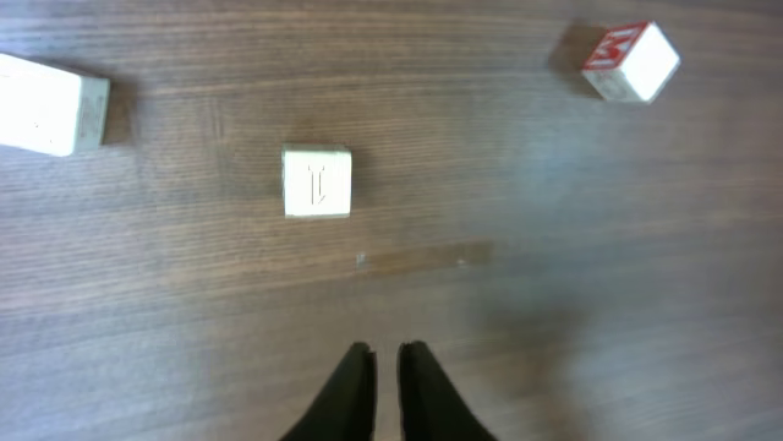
> Considering only straight-line distance, is the pale wooden cube at (316,164) more than 47 millimetres from the gripper's fingertips?
Yes.
> Which way must the red-faced cube at (631,65) move to reach the pale wooden cube at (316,164), left or right?
left
> quick one: in the image, would the pale wooden cube at (316,164) go down or up to get to the red-faced cube at (631,65)?
up
